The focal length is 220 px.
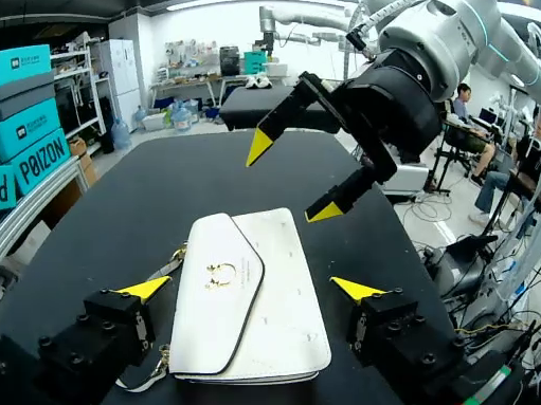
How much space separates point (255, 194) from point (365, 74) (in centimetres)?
30.3

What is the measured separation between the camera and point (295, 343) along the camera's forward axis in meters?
0.15

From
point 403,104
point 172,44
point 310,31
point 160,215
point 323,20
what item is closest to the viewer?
point 403,104

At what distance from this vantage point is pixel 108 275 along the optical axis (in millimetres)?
243

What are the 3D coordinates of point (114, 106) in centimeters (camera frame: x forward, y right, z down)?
(303.4, -274.6, -176.0)

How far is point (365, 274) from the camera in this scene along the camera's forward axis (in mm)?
269

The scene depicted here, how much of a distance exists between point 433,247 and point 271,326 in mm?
1770

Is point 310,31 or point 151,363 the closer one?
point 151,363

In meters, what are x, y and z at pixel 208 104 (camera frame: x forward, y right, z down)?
(4.347, -1.303, -2.121)

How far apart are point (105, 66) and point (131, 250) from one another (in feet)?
14.53

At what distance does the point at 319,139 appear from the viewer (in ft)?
2.23

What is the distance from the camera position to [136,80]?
3.59m

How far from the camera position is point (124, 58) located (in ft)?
9.93

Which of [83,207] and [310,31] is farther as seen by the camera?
[310,31]

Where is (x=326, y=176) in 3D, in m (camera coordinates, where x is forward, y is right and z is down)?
(0.480, 0.123, -0.058)

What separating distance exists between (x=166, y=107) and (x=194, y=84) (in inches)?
29.99

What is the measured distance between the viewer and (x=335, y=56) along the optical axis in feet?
12.83

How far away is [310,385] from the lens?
0.516 ft

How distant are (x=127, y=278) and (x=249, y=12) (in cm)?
551.7

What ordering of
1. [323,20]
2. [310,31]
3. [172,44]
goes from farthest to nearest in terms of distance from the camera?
[172,44], [310,31], [323,20]

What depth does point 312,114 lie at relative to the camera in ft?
3.49

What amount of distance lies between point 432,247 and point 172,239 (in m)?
1.78

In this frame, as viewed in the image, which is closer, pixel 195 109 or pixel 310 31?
pixel 310 31
